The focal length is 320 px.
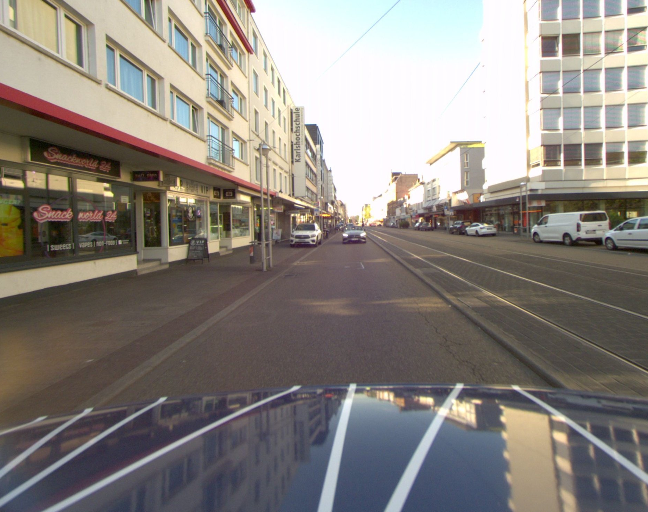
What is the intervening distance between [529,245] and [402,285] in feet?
54.4

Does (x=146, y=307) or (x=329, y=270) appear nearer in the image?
(x=146, y=307)

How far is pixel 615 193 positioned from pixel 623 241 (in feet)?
49.7

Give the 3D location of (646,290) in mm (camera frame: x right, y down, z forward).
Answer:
(7049, 753, 6337)

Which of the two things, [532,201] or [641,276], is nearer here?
[641,276]

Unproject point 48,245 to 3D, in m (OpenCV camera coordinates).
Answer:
(-8.09, -0.39, 10.26)

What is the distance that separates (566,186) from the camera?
82.8 feet

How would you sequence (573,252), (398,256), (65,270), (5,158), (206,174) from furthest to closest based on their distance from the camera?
(573,252), (398,256), (206,174), (65,270), (5,158)

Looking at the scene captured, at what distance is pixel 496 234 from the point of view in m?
29.8

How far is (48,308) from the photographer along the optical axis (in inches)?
284

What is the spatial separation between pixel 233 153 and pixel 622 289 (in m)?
17.9

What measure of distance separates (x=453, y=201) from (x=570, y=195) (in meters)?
26.3

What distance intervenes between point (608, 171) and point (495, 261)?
23443 millimetres

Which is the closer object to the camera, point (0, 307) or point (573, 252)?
point (0, 307)

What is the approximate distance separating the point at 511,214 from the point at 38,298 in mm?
36882

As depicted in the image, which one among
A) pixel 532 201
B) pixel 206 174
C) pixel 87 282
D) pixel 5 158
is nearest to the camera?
pixel 5 158

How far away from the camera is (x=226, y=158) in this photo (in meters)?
17.2

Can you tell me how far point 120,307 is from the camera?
715 centimetres

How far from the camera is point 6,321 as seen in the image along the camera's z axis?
20.9 ft

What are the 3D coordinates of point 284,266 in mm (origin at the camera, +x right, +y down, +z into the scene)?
(-1495, 365, 13087)

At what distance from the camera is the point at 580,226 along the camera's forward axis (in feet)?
52.6

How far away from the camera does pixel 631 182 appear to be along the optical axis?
24239mm

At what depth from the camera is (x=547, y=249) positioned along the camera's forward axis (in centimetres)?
1646
